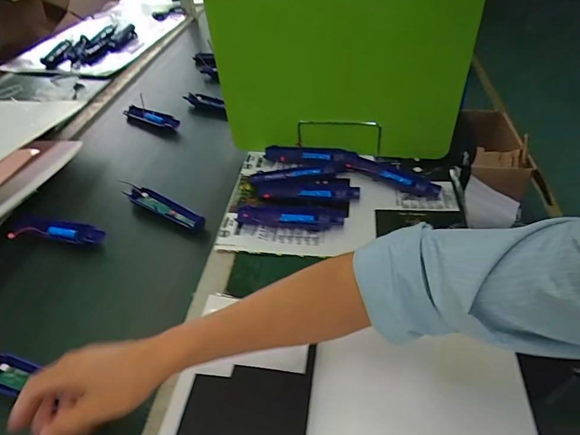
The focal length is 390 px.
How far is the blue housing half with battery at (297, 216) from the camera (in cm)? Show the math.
Opposite edges: (237, 215), (344, 220)
True size: about 16.8 cm
Size in pixels = sqrt((344 - 237)^2 + (220 - 215)^2) = 107 px
Distance = focal length * true size / size in pixels = 390 * 16.8 / 107 = 61.2 cm
